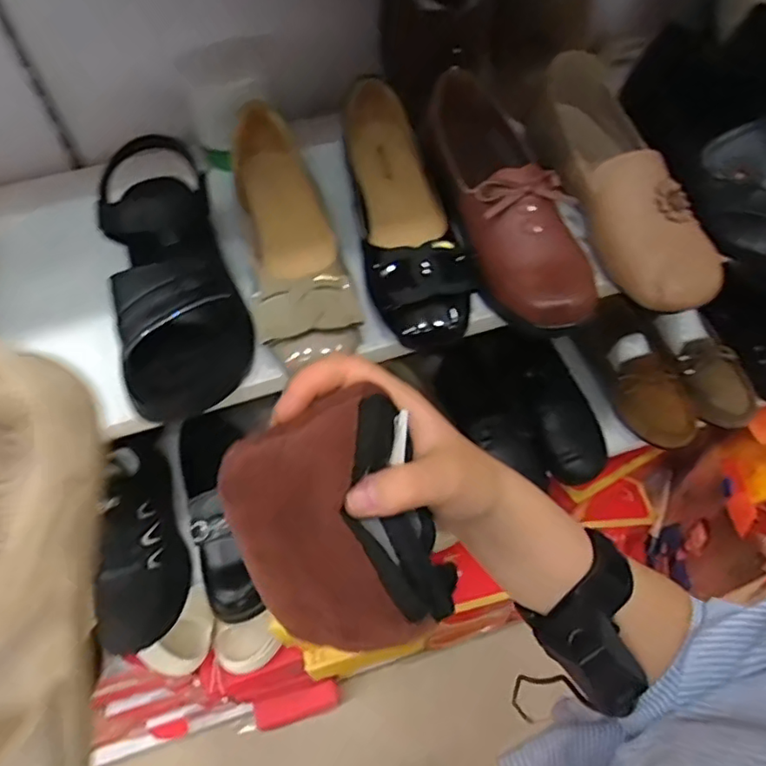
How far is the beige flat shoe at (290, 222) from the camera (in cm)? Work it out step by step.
Opposite edges: (241, 107), (325, 355)
Physical size parallel to the image plane ≈ 19.3 cm
Size in the image = √((325 − 241)² + (355 − 107)²) = 262 px
Focal length ≈ 600 px
Distance = focal length × physical size ÷ size in the image = 600 × 19.3 ÷ 262 = 44.2 cm
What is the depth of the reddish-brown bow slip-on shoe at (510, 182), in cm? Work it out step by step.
Opposite edges: (450, 67), (564, 330)
Physical size parallel to the image plane ≈ 21.4 cm
Size in the image = √((564 − 450)² + (330 − 67)²) = 287 px
Distance = focal length × physical size ÷ size in the image = 600 × 21.4 ÷ 287 = 44.7 cm
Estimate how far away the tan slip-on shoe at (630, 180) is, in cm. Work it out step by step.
Opposite edges: (552, 63), (701, 307)
Physical size parallel to the image plane ≈ 21.6 cm
Size in the image = √((701 − 552)² + (307 − 63)²) = 286 px
Distance = focal length × physical size ÷ size in the image = 600 × 21.6 ÷ 286 = 45.3 cm
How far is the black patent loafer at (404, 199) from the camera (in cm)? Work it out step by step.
Opposite edges: (354, 83), (460, 339)
Physical size parallel to the image plane ≈ 20.8 cm
Size in the image = √((460 − 354)² + (339 − 83)²) = 277 px
Distance = focal length × physical size ÷ size in the image = 600 × 20.8 ÷ 277 = 45.1 cm
